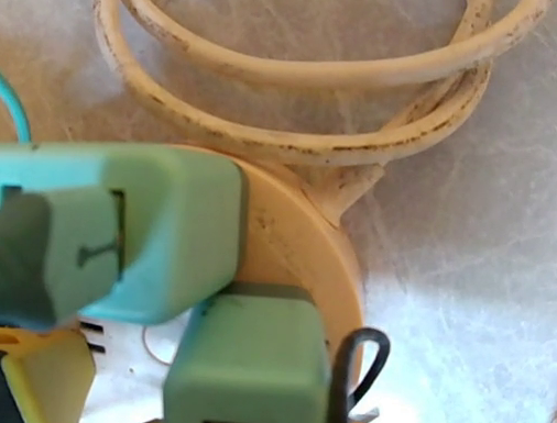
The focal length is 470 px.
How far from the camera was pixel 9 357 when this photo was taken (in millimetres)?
81

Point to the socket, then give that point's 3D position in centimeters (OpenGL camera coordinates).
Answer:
(313, 249), at (0.8, -0.8, -10.1)

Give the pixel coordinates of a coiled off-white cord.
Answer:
[313, 73]

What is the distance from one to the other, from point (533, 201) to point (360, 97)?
0.060 meters

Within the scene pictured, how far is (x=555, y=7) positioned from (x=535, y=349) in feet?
0.353

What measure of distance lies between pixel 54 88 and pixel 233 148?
0.071 metres

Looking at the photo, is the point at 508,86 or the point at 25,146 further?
the point at 508,86

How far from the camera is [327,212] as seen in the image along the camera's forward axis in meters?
0.123

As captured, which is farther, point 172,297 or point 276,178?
point 276,178

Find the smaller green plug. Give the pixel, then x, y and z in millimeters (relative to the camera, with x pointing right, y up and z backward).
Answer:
(246, 382), at (-4, -23, -60)

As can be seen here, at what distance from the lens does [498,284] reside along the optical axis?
5.02 inches

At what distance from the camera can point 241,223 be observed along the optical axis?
0.097m

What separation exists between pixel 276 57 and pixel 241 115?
0.064 ft

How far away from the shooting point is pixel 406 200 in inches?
5.02

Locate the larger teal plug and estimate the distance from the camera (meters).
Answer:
(115, 227), 0.064 meters

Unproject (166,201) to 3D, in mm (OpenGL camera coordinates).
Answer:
(-16, 1, -68)

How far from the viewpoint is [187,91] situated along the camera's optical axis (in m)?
0.131

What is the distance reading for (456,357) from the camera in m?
0.133

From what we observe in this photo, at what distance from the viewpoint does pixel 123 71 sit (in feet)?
0.406

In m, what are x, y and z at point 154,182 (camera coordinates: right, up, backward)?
(-0.018, 0.004, -0.067)
